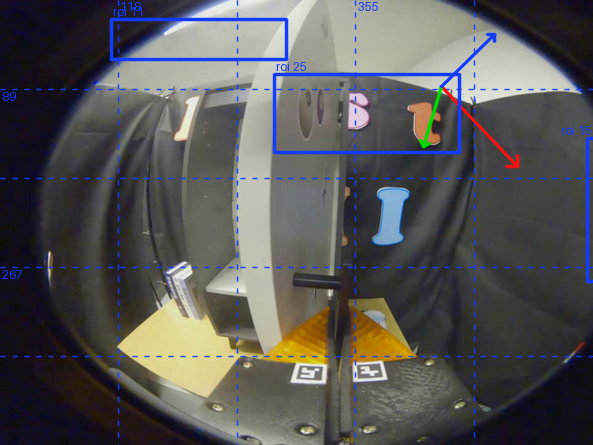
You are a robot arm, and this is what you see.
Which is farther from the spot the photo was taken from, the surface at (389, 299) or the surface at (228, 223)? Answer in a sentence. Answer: Comparing how far the surface at (389, 299) and the surface at (228, 223) are from the camera, the farther is the surface at (389, 299).
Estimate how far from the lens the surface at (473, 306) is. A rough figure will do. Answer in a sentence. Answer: The distance between the lens and the surface at (473, 306) is 22 inches.
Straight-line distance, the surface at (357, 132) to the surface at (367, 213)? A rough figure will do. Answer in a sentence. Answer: The straight-line distance between the surface at (357, 132) and the surface at (367, 213) is 16 inches.
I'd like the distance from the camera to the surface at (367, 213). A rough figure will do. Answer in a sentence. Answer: The distance from the camera to the surface at (367, 213) is 32 inches.
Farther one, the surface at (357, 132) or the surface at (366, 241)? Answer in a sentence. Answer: As for the surface at (357, 132) and the surface at (366, 241), the farther away is the surface at (366, 241).
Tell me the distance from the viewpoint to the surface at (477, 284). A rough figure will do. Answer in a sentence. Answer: In camera coordinates, the surface at (477, 284) has a depth of 23 inches.
